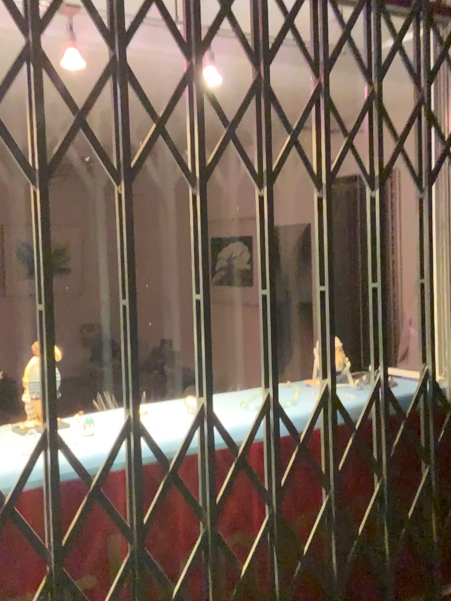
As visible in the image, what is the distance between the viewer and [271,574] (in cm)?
155

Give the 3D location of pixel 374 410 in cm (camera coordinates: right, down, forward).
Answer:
(35, 26, 172)

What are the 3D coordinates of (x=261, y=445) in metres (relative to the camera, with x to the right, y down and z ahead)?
(0.07, 0.30, 1.52)

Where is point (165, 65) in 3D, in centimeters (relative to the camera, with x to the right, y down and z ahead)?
(-19, -75, 233)

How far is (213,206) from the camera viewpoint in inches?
165

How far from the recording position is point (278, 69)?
254 centimetres

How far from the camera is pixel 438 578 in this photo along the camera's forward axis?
184 cm

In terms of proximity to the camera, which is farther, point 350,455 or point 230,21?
point 350,455

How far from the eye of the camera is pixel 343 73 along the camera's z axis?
2534mm

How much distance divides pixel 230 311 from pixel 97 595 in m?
2.92

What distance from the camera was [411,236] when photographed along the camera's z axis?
2.95 m

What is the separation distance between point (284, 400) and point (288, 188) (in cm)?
224

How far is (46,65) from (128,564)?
0.88 m

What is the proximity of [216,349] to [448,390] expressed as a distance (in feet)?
8.01

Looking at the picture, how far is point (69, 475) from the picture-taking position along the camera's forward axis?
130 centimetres

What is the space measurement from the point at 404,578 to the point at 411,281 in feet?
4.70

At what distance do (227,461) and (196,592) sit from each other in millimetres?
259

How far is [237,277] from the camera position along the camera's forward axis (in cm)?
423

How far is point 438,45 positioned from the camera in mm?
1778
